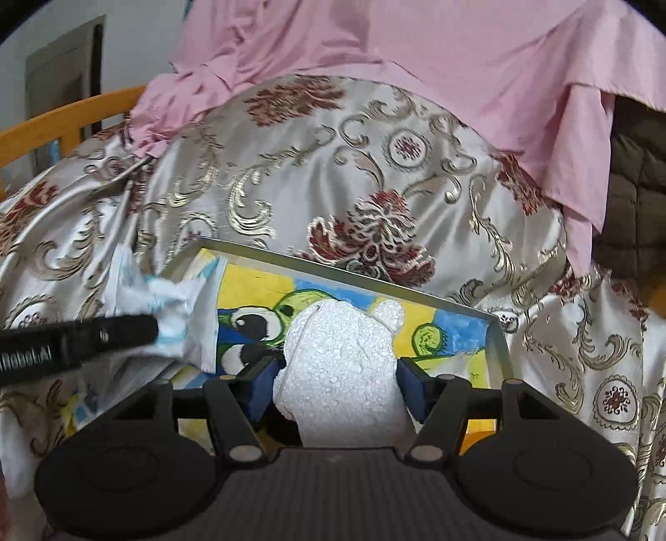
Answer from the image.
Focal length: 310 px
Can you tell how far point (552, 383) is from the camera in mm? A rough figure will do.

285 millimeters

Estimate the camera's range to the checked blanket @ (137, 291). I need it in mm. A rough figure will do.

can't see any checked blanket

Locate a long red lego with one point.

can't see any long red lego

Point (457, 78) and point (149, 222): distance in mm? A rough figure will do.

696 millimeters

Please tell me the depth of the pink sheet @ (416, 50) as seen from the camera. I need it in mm. A rough figure will do.

538 millimeters

